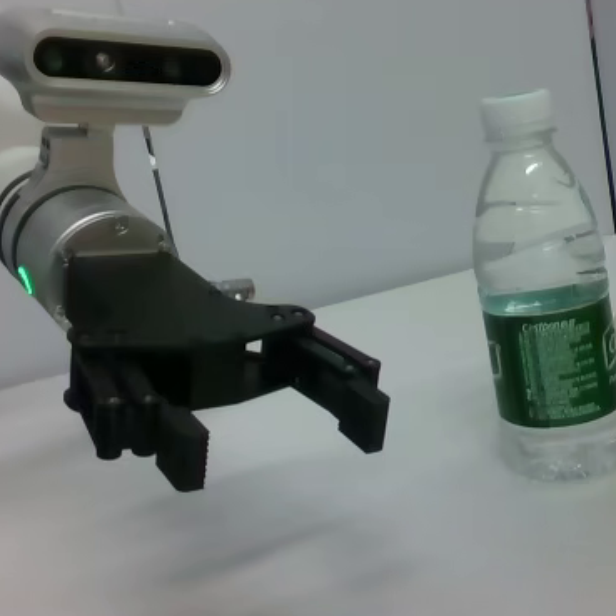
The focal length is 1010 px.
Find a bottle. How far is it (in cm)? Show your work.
Pixel: (540, 251)
Edge pixels: (514, 96), (572, 477)
Size in the image = √((572 - 514)² + (477 - 96)²) = 385 px
Actual size ≈ 17.6 cm
Depth = focal length × actual size / size in the image = 1010 × 17.6 / 385 = 46.2 cm
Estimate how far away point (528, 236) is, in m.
0.447
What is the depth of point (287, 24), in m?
0.847
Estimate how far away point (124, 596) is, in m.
0.435
